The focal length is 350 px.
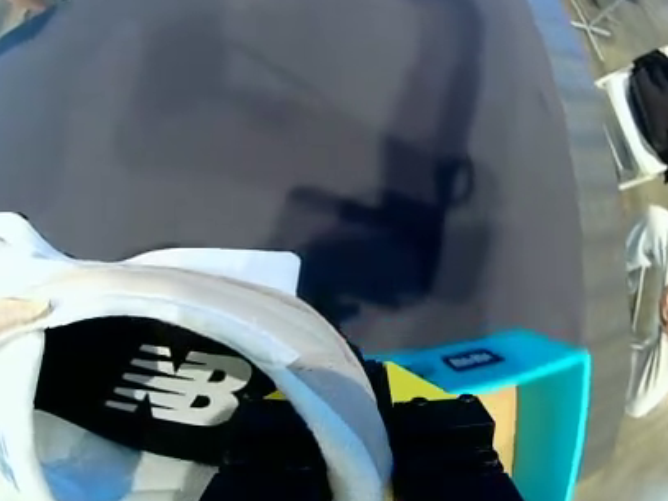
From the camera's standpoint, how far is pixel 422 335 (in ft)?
1.31

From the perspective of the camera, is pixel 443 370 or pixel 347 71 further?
pixel 347 71

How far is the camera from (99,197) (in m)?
0.38

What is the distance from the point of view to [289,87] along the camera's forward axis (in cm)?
39.9

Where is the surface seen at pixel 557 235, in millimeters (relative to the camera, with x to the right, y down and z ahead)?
(310, -17, 412)

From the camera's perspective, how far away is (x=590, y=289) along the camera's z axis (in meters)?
0.41

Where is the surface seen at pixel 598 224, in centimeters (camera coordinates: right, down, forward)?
(40.2, -3.5, 41.7)

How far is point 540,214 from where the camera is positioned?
411 mm

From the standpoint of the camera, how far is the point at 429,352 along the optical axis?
1.256 feet

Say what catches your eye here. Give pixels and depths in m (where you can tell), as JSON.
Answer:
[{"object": "box", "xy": [547, 406], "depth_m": 0.326}, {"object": "shoe", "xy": [87, 321]}]

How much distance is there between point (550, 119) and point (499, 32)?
0.16m

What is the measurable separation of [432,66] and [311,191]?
0.789ft

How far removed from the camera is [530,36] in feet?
1.39

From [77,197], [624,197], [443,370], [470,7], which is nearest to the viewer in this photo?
[443,370]

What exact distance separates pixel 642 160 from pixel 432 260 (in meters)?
1.05

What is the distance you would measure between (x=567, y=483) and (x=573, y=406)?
0.11m

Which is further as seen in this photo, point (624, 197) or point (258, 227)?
point (624, 197)

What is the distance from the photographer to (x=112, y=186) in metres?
0.39
